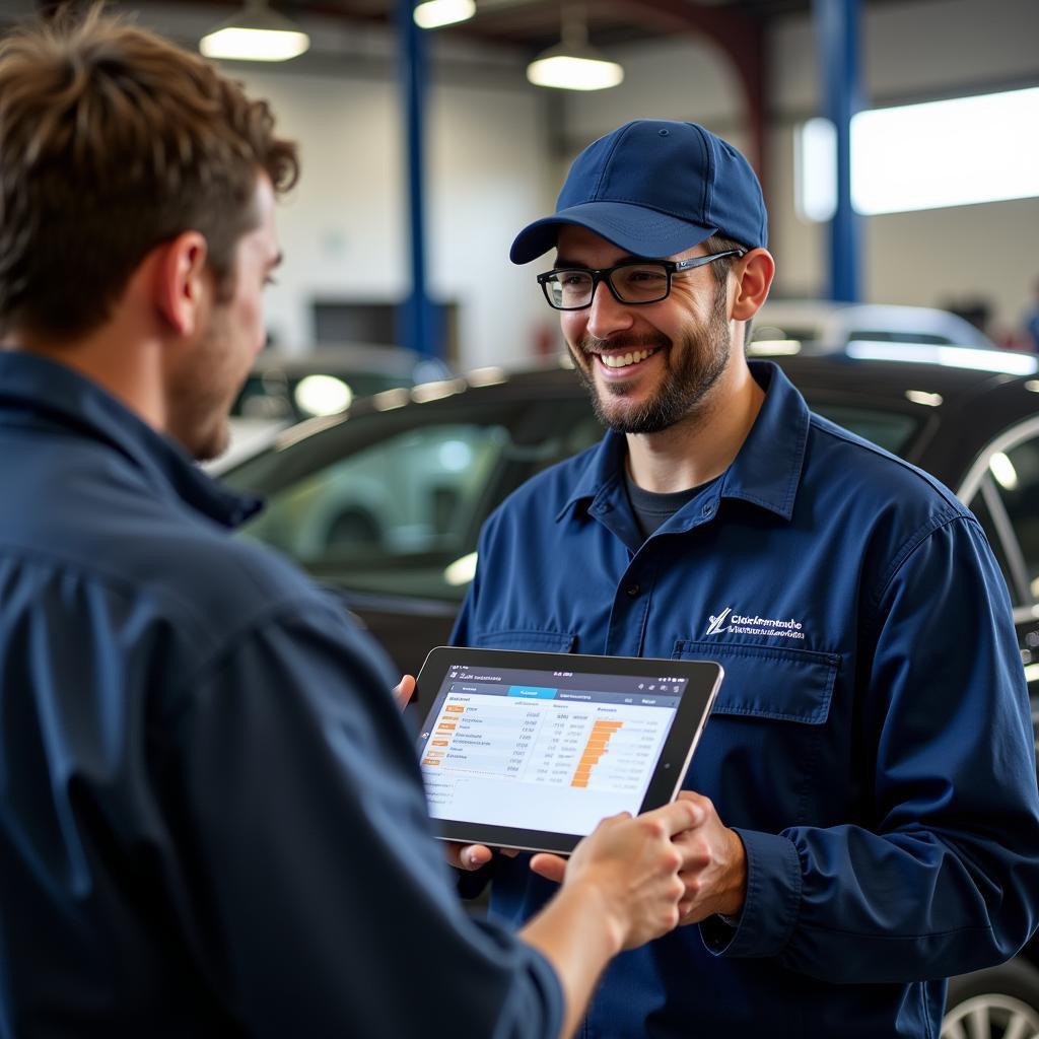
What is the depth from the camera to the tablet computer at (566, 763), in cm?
163.1
